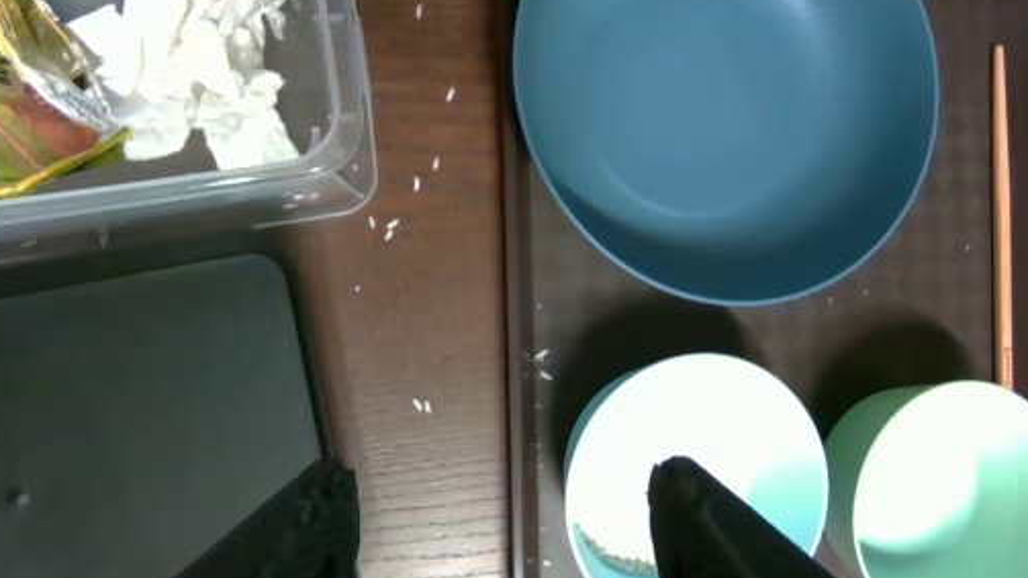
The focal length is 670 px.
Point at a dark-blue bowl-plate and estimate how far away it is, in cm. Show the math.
Pixel: (728, 76)
Edge pixels: (516, 97), (939, 97)
Span in pixels = 939 − 516 = 423 px
Real span ≈ 19.5 cm
Depth = focal length × real span ÷ span in pixels = 670 × 19.5 ÷ 423 = 30.9 cm
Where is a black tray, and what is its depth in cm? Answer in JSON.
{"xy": [892, 329], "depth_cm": 35.0}
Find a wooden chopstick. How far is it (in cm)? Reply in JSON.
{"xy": [1000, 62], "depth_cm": 36.4}
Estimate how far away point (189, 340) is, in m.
0.289
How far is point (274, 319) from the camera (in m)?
0.295
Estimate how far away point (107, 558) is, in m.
0.280
